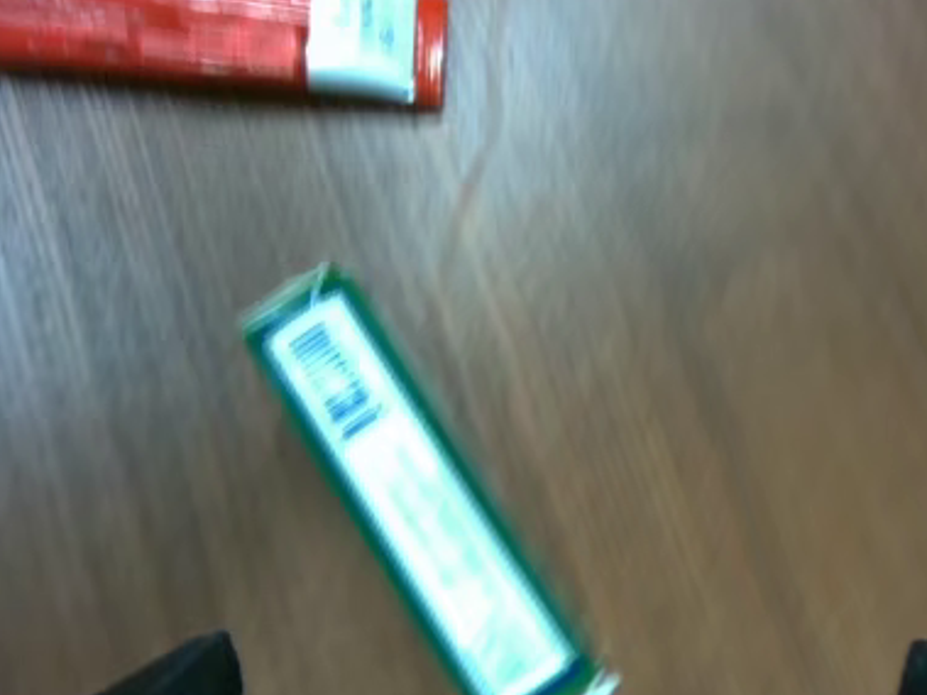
Q1. Scanning the picture right to left like Arabic text, which would you reach first, the red packet at (116, 13) or the green packet at (529, 674)?
A1. the green packet

Q2. With x increasing to the right across the image, is the x-coordinate of the red packet at (116, 13) greater than that of the green packet at (529, 674)?
A2. no

